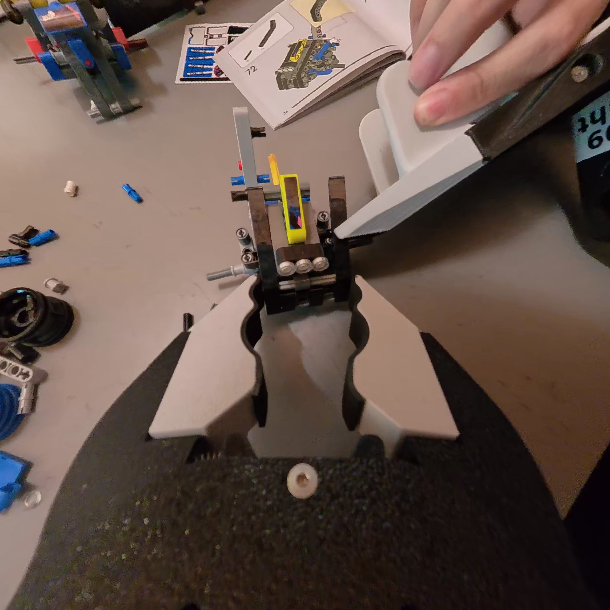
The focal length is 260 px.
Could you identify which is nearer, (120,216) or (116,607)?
(116,607)

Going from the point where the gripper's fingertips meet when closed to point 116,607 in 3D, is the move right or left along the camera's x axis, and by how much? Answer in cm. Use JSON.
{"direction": "left", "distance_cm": 2.7}

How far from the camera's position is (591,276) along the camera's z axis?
0.160 meters

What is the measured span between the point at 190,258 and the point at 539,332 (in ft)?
0.722

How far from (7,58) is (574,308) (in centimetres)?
49.3

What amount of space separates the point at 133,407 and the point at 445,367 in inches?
3.55

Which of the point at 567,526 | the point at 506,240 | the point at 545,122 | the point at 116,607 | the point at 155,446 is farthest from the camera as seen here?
the point at 506,240

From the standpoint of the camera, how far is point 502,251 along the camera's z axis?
167 millimetres

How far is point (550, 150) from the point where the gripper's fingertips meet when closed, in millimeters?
212

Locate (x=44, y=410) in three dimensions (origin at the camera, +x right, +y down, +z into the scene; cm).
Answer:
(-14.5, 5.9, 14.2)

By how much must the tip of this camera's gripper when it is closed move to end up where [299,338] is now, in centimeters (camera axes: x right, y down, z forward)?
(-0.4, 3.4, 0.0)

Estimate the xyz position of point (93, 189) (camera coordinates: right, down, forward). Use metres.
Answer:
(-0.155, -0.085, 0.188)

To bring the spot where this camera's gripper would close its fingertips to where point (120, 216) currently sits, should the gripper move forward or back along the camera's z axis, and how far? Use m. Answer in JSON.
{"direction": "forward", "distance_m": 0.028}

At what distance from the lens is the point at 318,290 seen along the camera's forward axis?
13.5 centimetres

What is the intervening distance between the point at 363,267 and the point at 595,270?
5.75 inches

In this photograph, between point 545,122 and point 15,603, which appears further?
point 545,122

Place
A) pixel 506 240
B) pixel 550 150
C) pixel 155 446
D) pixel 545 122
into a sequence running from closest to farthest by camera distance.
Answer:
pixel 155 446 < pixel 545 122 < pixel 506 240 < pixel 550 150

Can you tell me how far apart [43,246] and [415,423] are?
243 millimetres

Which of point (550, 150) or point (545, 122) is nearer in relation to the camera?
point (545, 122)

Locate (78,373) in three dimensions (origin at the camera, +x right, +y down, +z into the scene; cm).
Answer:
(-13.1, 4.0, 14.8)

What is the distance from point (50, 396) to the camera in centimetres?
14.5

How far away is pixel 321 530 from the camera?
1.72 inches

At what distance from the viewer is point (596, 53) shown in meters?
0.088

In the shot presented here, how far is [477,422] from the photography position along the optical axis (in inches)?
2.55

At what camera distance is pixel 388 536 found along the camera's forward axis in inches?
1.70

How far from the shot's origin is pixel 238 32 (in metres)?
0.239

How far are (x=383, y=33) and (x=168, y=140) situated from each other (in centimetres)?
21.1
